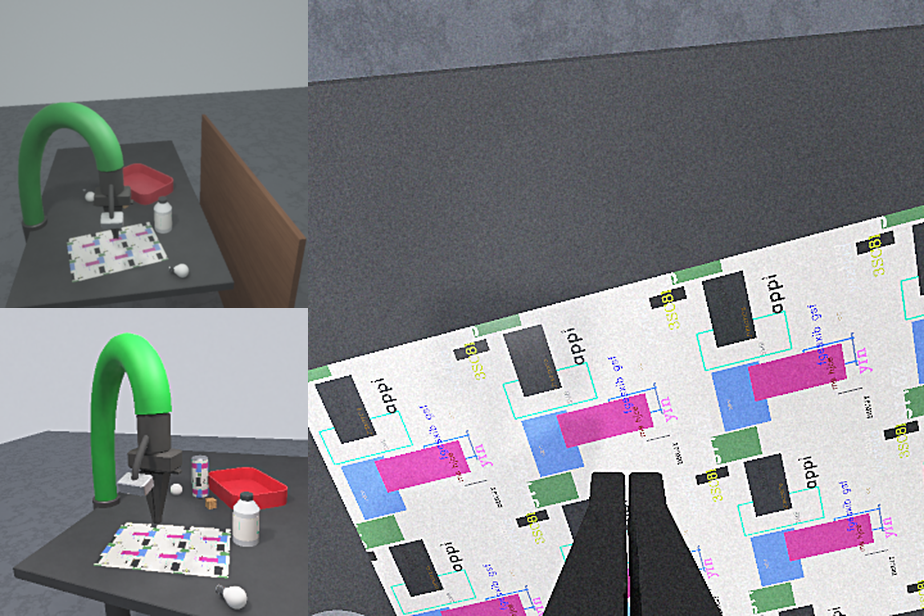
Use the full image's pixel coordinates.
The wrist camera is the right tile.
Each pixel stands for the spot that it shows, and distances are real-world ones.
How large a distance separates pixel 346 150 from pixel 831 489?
27.0 centimetres

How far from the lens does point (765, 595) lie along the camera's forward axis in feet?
0.798

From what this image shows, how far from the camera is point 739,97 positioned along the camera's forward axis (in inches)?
7.34

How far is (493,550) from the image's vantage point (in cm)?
23.5

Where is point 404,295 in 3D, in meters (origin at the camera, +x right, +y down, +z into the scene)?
(-0.094, -0.006, 0.204)

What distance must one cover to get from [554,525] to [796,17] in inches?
37.19

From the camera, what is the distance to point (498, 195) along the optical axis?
19.5cm

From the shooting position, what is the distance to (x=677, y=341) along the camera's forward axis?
0.210 m

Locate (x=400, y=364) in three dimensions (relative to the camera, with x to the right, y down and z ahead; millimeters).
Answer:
(-99, 26, 211)

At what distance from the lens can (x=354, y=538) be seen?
0.234 meters

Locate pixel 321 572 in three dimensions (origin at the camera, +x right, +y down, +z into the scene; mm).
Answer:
(-153, 138, 238)

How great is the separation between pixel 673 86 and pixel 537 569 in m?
0.239

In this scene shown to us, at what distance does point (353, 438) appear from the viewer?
8.67 inches

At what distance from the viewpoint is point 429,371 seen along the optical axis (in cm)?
21.2

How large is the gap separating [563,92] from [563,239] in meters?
0.059

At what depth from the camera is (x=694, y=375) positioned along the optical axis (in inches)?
8.43
